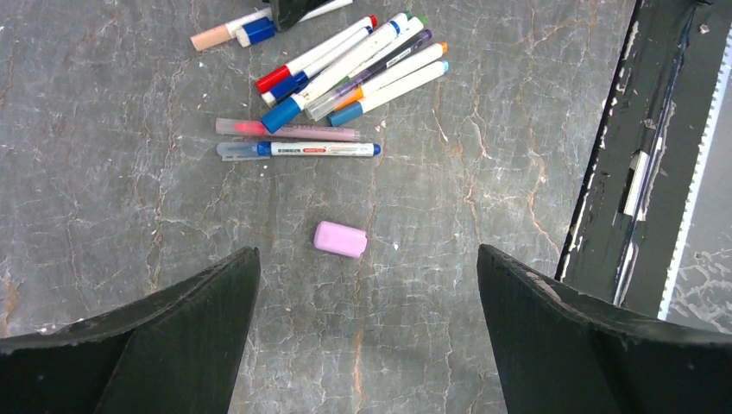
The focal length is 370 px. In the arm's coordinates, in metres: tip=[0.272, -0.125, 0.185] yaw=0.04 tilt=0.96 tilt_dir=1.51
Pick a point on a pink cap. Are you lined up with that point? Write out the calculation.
Pink cap: at (339, 239)
Going straight down, the gripper lands at: (341, 244)
Error right in the image ≈ -0.002 m
Error up in the image ≈ 0.004 m
Image right, in the arm's axes = (cos(yaw), sin(yaw)) = (cos(0.04), sin(0.04)) = (0.999, 0.040)
Image up, in the arm's axes = (-sin(yaw), cos(yaw)) = (-0.040, 0.999)
Move = error right × image right + error up × image up = -0.002 × (0.999, 0.040) + 0.004 × (-0.040, 0.999) = (-0.002, 0.004) m
New position = tip + move = (0.272, -0.125) + (-0.002, 0.004) = (0.270, -0.121) m
Distance to move = √((-0.002)² + 0.004²) = 0.004 m
Lined up (within 0.02 m)? 0.004 < 0.02, so yes
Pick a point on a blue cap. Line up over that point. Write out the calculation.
Blue cap: at (351, 111)
Going straight down, the gripper lands at: (341, 244)
Error right in the image ≈ 0.010 m
Error up in the image ≈ 0.114 m
Image right, in the arm's axes = (cos(yaw), sin(yaw)) = (cos(0.04), sin(0.04)) = (0.999, 0.040)
Image up, in the arm's axes = (-sin(yaw), cos(yaw)) = (-0.040, 0.999)
Move = error right × image right + error up × image up = 0.010 × (0.999, 0.040) + 0.114 × (-0.040, 0.999) = (0.005, 0.114) m
New position = tip + move = (0.272, -0.125) + (0.005, 0.114) = (0.277, -0.011) m
Distance to move = √(0.005² + 0.114²) = 0.114 m
Lined up before moving (within 0.02 m)? 0.114 ≥ 0.02, so no
